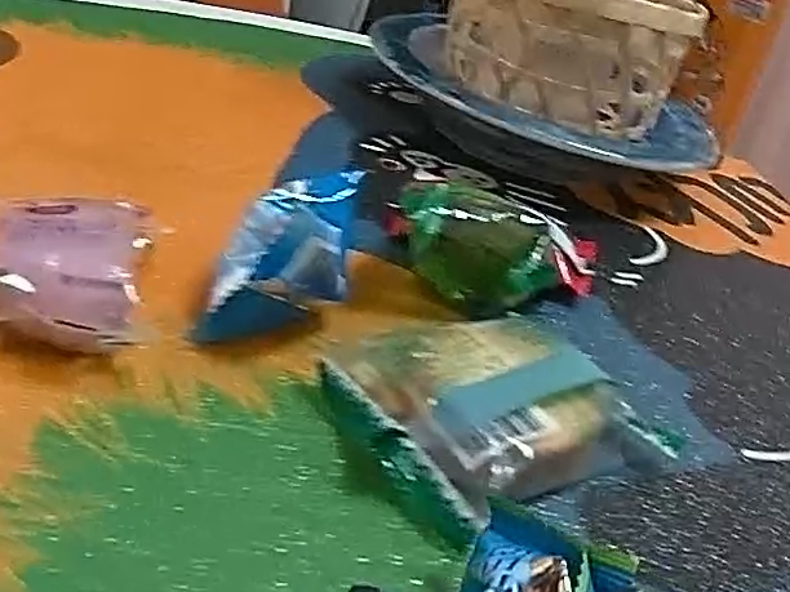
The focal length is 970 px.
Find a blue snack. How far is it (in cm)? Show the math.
Location: (287, 253)
Endpoints: (224, 249), (345, 265)
Size in pixels = √((345 - 224)² + (265 - 249)²) = 122 px
True size ≈ 3.2 cm
Distance = focal length × true size / size in pixels = 970 × 3.2 / 122 = 25.4 cm
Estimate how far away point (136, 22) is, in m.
0.421
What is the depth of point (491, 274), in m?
0.275
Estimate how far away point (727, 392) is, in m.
0.305
